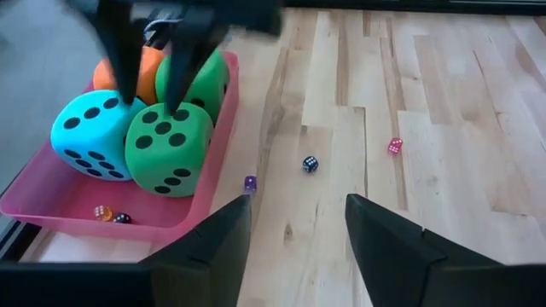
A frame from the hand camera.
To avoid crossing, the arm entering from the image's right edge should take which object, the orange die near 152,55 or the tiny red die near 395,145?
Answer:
the tiny red die
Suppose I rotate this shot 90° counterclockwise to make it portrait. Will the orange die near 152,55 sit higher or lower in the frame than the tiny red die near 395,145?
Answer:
lower
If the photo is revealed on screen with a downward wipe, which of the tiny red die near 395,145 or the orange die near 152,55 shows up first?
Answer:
the orange die
